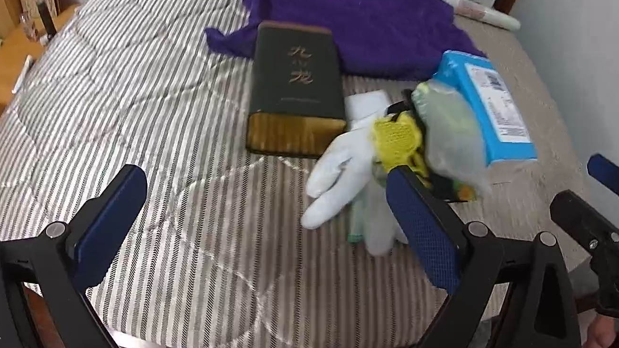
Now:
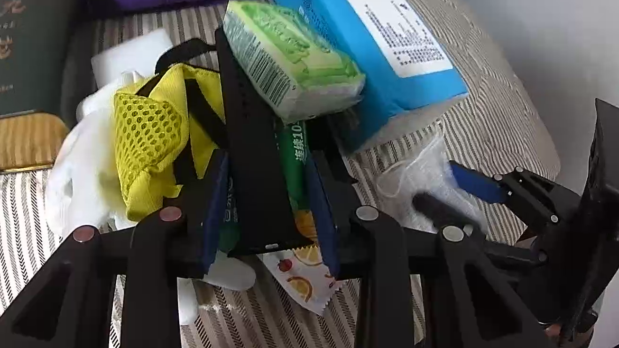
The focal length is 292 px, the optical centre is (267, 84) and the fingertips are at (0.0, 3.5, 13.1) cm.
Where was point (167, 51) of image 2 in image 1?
[391, 106]
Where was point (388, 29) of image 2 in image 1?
[498, 114]
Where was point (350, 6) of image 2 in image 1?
[480, 98]
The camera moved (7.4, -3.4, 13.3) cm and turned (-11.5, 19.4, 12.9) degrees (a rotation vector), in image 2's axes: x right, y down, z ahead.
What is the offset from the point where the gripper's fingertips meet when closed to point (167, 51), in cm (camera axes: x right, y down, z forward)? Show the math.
Same point in image 1: (391, 106)
Lens distortion: too large to triangulate
Depth: about 14.4 cm
Right of the camera: about -5.1 cm
Down from the camera: about -1.7 cm
From the fingertips = (right, down, depth) - fingertips = (-5.1, -1.7, 14.4) - (0.0, 3.5, 13.1) = (-5.1, -5.2, 1.3) cm
Would the fingertips close on that exact spot? no
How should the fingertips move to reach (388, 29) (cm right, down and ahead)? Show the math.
Same point in image 1: (498, 114)
Lens distortion: too large to triangulate
Depth: about 17.5 cm
Right of the camera: about 7.8 cm
Down from the camera: about -3.6 cm
From the fingertips = (right, down, depth) - fingertips = (7.8, -3.6, 17.5) - (0.0, 3.5, 13.1) = (7.8, -7.1, 4.4) cm
Would the fingertips close on that exact spot? no
